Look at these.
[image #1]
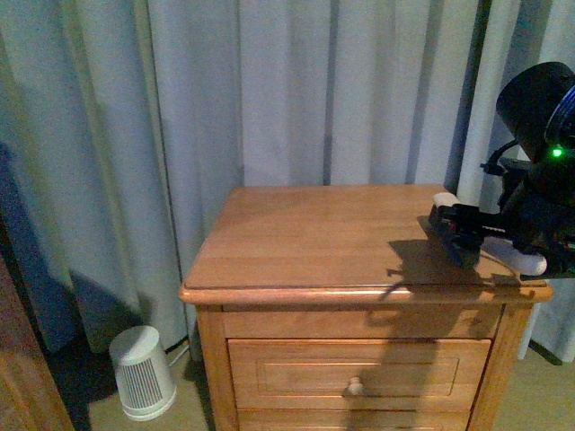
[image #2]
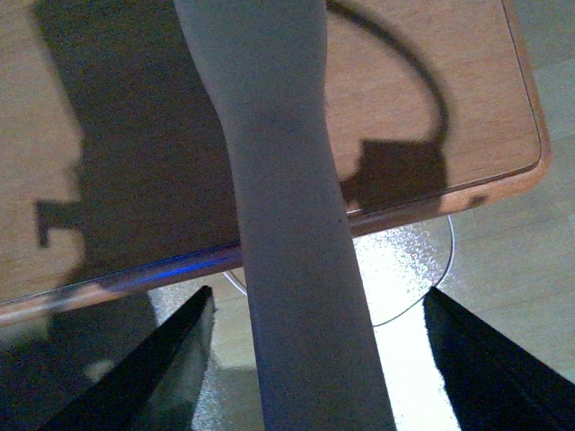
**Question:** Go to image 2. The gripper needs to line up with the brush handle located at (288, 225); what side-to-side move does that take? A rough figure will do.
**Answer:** left 8 millimeters

